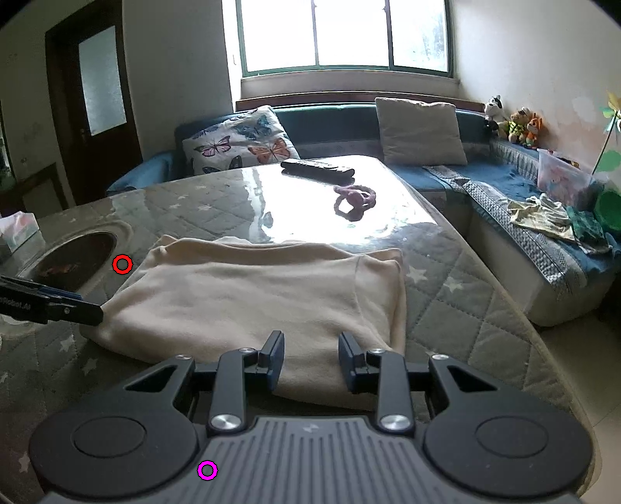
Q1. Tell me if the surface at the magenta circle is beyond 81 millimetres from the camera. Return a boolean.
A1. False

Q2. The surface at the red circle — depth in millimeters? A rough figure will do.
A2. 325

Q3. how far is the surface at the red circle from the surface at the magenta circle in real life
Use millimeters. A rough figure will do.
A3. 368

